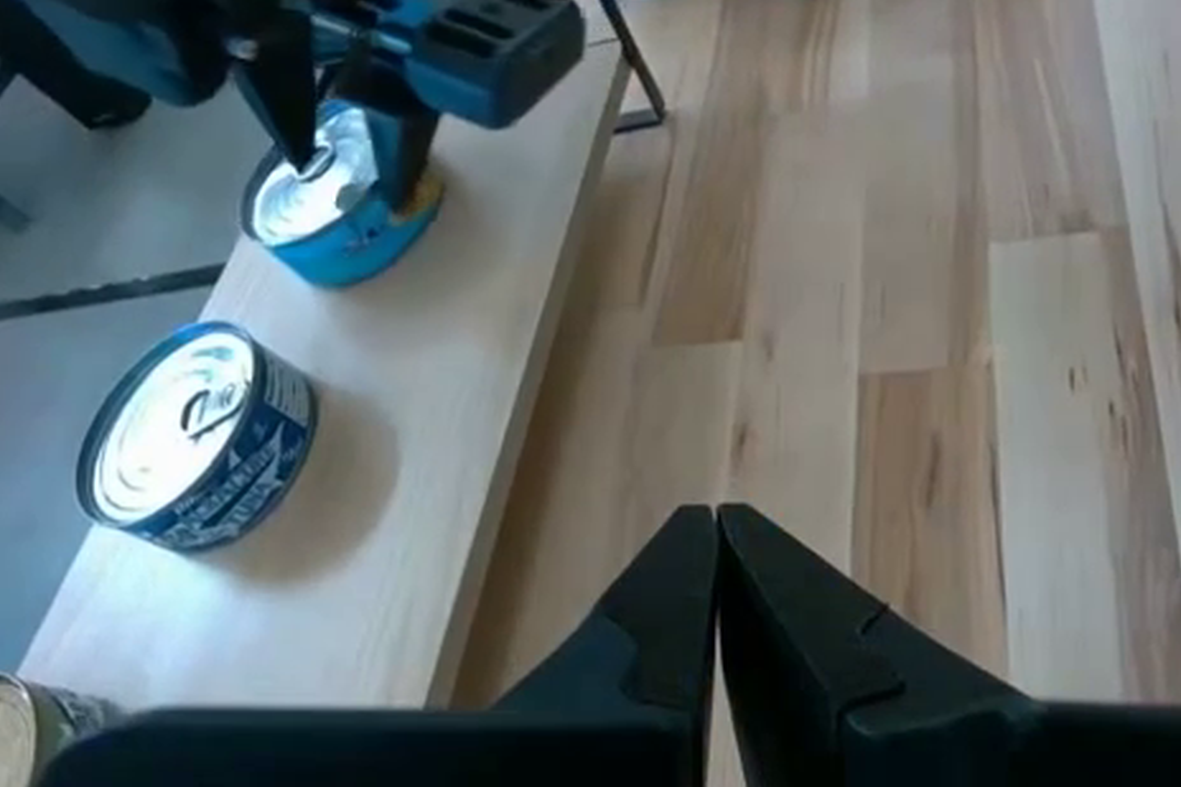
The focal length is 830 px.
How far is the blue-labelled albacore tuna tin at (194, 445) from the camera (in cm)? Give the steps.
Real size ≈ 7.9 cm
Edges: (131, 534), (264, 350)
Size in pixels = sqrt((264 - 131)^2 + (534 - 350)^2) = 227 px
Distance from the camera = focal length * real size / size in pixels = 830 * 7.9 / 227 = 28.9 cm
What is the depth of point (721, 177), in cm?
36.2
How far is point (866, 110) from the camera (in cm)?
34.6
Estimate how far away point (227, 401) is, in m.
0.296
